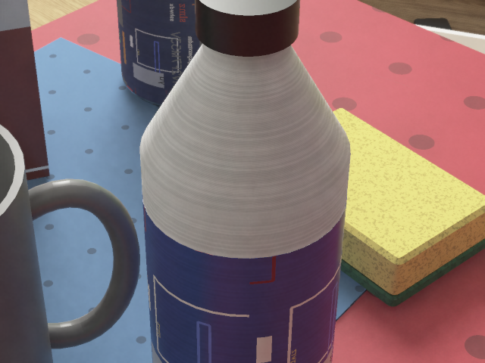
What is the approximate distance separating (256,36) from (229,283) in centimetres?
7.9

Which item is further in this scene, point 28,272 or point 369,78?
point 369,78

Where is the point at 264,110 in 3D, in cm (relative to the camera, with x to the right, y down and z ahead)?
(0.6, -2.0, 30.3)

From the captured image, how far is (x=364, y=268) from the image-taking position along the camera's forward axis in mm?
455

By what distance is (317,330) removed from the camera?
0.35 metres

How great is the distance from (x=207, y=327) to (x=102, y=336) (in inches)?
4.38

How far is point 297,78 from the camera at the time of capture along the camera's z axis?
309 mm

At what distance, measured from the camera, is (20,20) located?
0.47 metres

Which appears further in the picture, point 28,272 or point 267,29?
point 28,272

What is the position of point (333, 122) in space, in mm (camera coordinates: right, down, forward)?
(28, -18, 324)

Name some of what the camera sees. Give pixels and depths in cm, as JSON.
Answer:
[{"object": "mug", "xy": [22, 265], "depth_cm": 34.4}]

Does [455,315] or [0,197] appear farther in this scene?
[455,315]

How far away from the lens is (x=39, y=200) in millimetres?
356

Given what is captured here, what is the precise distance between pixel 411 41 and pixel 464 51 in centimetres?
3.2

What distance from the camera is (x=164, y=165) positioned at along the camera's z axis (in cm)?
31.5

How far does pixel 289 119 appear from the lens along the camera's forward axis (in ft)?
1.00

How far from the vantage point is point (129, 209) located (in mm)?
504

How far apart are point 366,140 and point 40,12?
86.02 inches
